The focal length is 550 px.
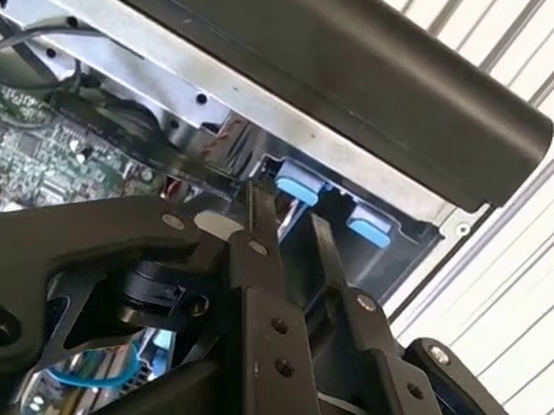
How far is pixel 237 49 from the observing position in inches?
6.42

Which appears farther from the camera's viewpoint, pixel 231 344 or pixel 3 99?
pixel 3 99

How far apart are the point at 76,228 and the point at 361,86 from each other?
100 millimetres

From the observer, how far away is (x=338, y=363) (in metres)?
0.113

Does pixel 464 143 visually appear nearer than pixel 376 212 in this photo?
Yes

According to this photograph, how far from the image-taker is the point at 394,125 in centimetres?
17.1

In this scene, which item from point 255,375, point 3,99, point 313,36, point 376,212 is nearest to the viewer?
point 255,375

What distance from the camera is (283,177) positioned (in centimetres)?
19.0

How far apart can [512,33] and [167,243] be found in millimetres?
274

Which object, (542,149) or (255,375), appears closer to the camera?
(255,375)

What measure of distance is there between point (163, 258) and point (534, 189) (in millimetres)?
306

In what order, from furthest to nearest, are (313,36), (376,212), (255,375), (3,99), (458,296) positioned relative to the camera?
(458,296) → (3,99) → (376,212) → (313,36) → (255,375)

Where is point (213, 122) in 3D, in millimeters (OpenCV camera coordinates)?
(-29, -38, 245)

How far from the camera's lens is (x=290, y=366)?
0.086 meters

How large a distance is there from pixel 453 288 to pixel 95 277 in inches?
13.06

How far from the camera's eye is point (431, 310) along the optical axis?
1.298ft

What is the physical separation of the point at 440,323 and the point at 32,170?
30.3 cm

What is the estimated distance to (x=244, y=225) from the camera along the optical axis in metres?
0.135

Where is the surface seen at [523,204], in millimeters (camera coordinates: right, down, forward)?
(160, -1, 356)

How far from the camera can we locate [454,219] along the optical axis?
0.185 metres

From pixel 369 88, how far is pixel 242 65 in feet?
0.127

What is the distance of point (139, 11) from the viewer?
0.523 feet

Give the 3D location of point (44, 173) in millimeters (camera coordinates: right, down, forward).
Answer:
(-148, -22, 342)
